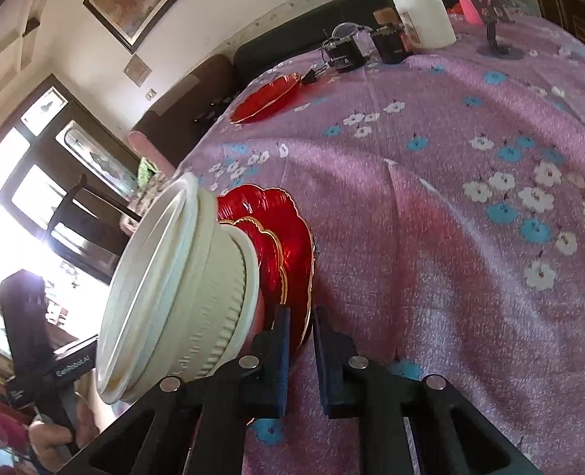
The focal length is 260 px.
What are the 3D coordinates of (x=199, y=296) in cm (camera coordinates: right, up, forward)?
(-3.7, -2.3, 9.4)

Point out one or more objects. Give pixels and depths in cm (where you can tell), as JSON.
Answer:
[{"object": "black stand", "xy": [498, 43]}, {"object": "white bowls", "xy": [177, 287], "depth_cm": 8.6}]

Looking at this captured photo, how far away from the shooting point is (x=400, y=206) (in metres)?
0.17

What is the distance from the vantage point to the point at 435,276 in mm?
125

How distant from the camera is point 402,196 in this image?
0.544ft

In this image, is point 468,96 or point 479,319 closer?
point 479,319

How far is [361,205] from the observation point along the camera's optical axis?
19.2 cm

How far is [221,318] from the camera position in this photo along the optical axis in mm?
104

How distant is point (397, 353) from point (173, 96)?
5.508 ft

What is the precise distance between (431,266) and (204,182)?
360mm

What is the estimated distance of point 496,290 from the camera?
0.10 meters

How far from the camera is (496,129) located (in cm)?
15.3

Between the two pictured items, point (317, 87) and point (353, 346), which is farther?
point (317, 87)

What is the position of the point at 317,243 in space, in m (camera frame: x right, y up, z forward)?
(0.019, -0.005, 0.193)

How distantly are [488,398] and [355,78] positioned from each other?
415mm

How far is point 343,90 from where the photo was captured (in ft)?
1.06

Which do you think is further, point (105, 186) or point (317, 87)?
point (105, 186)

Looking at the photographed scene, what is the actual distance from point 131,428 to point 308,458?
10.6 centimetres
